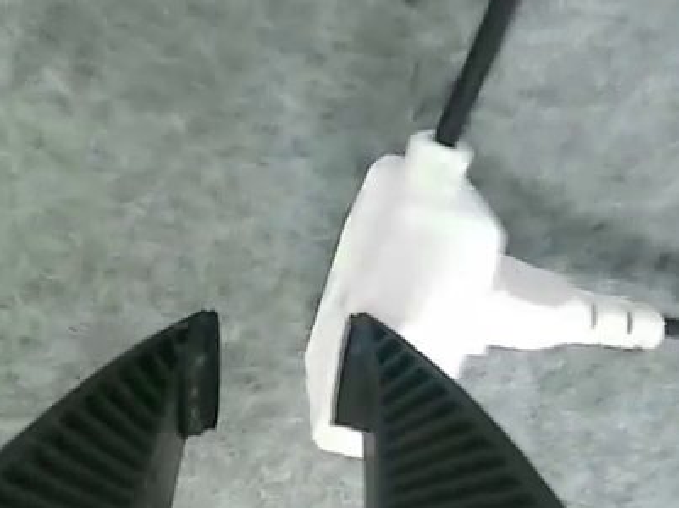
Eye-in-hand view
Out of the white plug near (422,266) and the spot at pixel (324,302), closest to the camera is the white plug near (422,266).
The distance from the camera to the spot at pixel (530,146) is 144mm.
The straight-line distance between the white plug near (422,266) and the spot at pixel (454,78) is 34mm.
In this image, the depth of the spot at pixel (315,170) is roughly 145mm.
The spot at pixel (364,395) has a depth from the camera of 117mm.
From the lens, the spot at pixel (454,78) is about 138mm away.
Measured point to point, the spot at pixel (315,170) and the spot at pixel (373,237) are 18mm apart.
